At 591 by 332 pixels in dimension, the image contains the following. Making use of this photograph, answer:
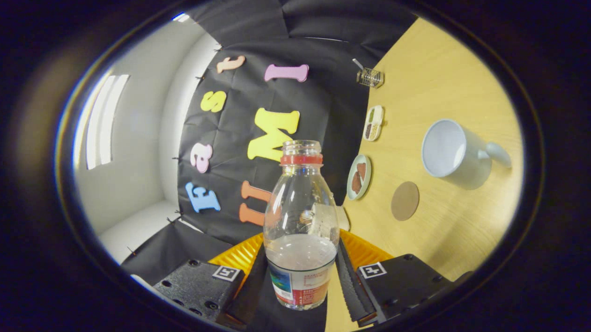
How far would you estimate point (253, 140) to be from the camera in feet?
2.896

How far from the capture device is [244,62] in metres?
0.854

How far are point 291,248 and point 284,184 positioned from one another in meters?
0.050

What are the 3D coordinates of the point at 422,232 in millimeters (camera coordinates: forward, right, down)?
(164, 210, 125)

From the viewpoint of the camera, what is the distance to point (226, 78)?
90.1 centimetres

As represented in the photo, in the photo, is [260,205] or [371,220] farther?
[260,205]

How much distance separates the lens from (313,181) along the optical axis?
9.8 cm

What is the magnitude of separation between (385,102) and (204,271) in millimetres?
690

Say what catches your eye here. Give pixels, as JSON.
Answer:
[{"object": "desk", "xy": [439, 230]}]

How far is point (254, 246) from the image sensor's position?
0.102 metres

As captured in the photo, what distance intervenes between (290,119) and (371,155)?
493 mm

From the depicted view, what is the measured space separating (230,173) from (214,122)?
0.440 meters

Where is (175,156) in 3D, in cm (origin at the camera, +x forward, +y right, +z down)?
(113.6, -115.0, -11.8)

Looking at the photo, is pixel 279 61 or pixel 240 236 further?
pixel 240 236

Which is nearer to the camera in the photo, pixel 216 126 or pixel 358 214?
pixel 358 214

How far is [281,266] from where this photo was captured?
0.277 feet

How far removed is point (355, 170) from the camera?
591 millimetres

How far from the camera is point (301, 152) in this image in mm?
98
